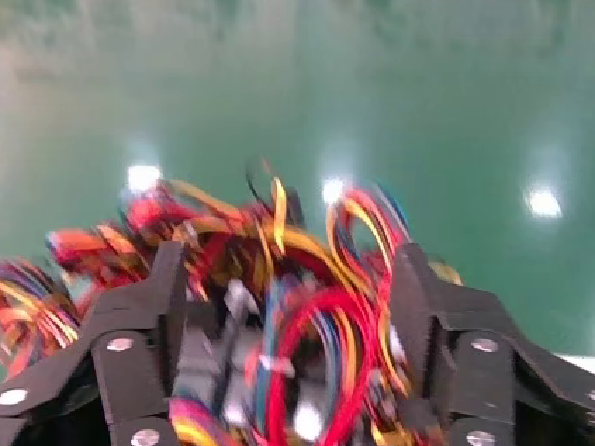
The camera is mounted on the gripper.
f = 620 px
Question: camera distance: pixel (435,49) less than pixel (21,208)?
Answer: Nope.

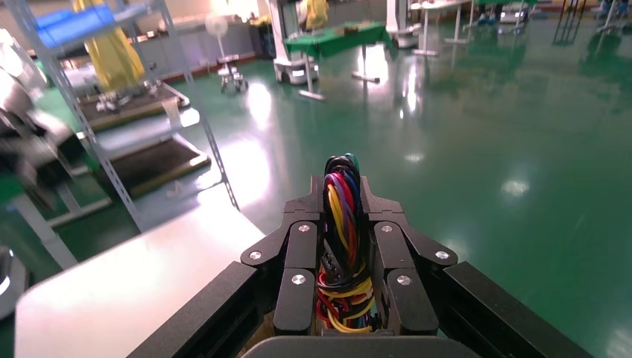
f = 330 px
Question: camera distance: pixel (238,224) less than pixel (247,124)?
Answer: Yep.

